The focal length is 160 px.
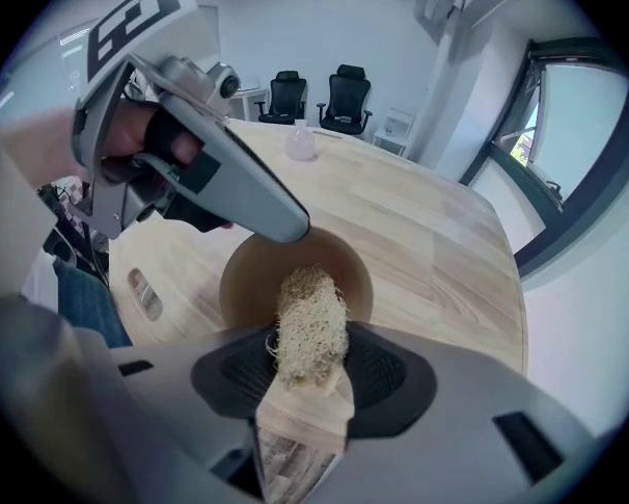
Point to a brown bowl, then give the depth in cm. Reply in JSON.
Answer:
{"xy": [253, 277], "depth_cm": 12.7}

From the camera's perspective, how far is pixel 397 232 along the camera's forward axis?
253mm

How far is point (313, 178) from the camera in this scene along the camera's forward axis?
1.049 ft

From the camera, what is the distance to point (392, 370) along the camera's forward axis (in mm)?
57

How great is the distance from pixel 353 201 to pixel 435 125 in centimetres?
200.1

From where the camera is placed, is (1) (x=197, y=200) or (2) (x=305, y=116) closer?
(1) (x=197, y=200)

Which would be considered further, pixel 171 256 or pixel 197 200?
pixel 171 256

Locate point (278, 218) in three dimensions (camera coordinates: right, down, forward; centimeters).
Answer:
(-2.0, -1.9, 8.5)

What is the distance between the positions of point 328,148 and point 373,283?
1.385ft

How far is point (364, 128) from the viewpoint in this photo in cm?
158.7

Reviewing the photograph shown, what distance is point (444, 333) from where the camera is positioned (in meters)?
0.165

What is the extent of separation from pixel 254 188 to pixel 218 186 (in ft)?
0.056

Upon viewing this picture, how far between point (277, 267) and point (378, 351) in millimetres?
94

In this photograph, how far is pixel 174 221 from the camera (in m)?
0.231

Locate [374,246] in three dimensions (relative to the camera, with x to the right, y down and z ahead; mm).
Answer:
(92, -8, 232)

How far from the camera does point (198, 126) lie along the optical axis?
0.043 meters

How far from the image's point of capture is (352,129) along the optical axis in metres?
1.523

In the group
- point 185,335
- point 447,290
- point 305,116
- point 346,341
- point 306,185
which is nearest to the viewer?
point 346,341
